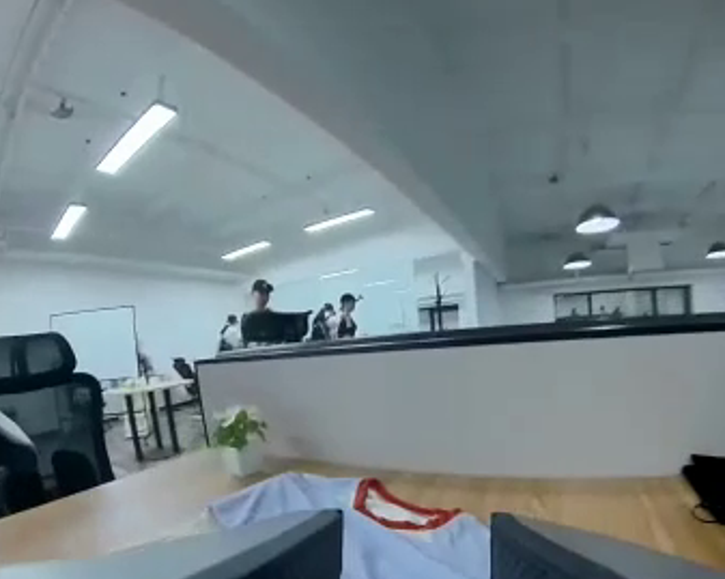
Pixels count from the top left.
Input: Can you tell how far point (470, 384) is from the camera?
A: 0.236 meters B: 0.349 meters C: 0.516 meters
Output: C: 0.516 meters
Input: Can you tell how far point (648, 302) is from the camera?
A: 4.610 meters B: 2.655 meters C: 8.006 meters
Output: A: 4.610 meters
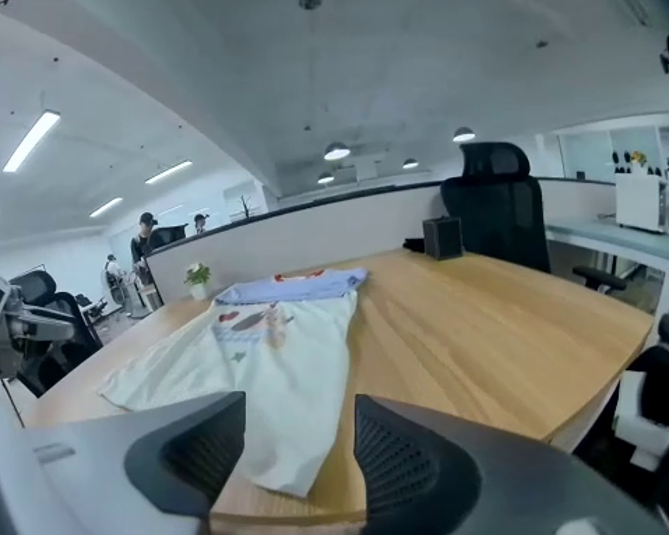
Input: Can you tell how far point (282, 284) is from the camera?
A: 0.661 meters B: 0.343 meters
Output: A: 0.661 meters
Input: Can you tell how far point (217, 169) is from the camera?
A: 2.633 meters B: 4.683 meters
Output: B: 4.683 meters
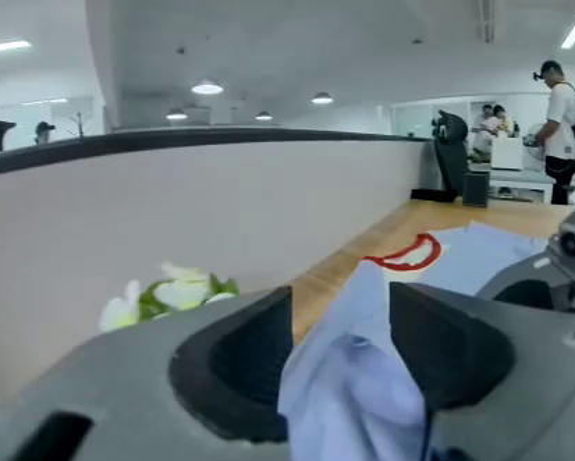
Input: Can you tell how far point (304, 362) is from the camera?
A: 0.121 meters B: 0.213 meters
Output: B: 0.213 meters
Input: Can you tell how far point (521, 100) is from the camera?
A: 2.078 meters B: 0.745 meters C: 3.469 meters D: 1.244 meters
Output: A: 2.078 meters
